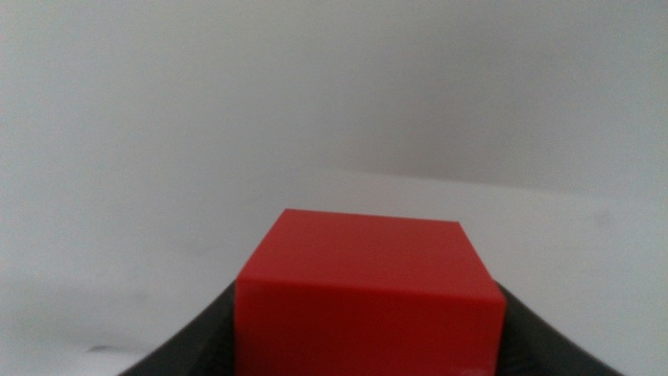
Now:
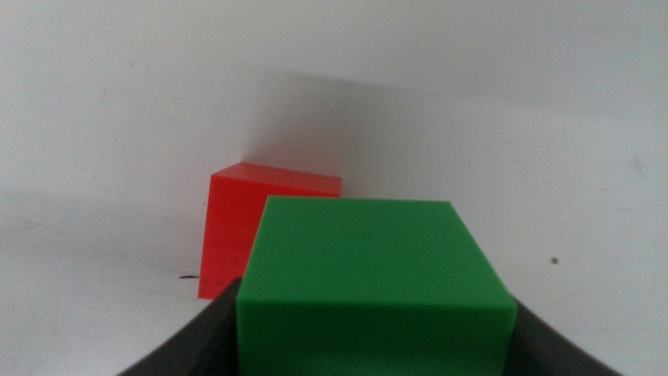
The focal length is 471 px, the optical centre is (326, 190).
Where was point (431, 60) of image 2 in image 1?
[346, 106]
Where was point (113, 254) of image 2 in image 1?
[16, 329]
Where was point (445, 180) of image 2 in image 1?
hidden
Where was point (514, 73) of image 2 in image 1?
[447, 118]
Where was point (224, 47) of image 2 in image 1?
[107, 101]
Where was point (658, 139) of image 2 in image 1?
[632, 190]
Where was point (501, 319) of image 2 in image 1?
on the gripper
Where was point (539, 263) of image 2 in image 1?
hidden
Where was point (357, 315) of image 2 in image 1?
moved
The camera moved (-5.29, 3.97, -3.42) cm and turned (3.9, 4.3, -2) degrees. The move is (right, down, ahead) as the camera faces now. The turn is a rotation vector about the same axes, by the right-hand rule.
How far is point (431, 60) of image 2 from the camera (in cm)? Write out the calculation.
In image 1: (346, 106)
Lens distortion: small
Corrected for the turn = (346, 106) rotated by (-3.9, -4.3, 2) degrees = (313, 139)
Parallax in x = 313 - 431 = -118 px
Pixels from centre = 313 - 326 = -13 px
Depth = (focal length * move right - pixels from centre * move ahead) / parallax = (471 * (-5.29) - (-13) * (-3.42)) / (-118) = (-2491.59 - 44.46) / (-118) = -2536.05 / (-118) = 21.5 cm
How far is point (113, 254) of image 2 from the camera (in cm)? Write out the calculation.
In image 1: (16, 329)
Lens distortion: small
Corrected for the turn = (16, 329) rotated by (-3.9, -4.3, 2) degrees = (-51, 361)
Parallax in x = -51 - 113 = -164 px
Pixels from centre = -51 - 326 = -377 px
Depth = (focal length * move right - pixels from centre * move ahead) / parallax = (471 * (-5.29) - (-377) * (-3.42)) / (-164) = (-2491.59 - 1289.34) / (-164) = -3780.93 / (-164) = 23.1 cm
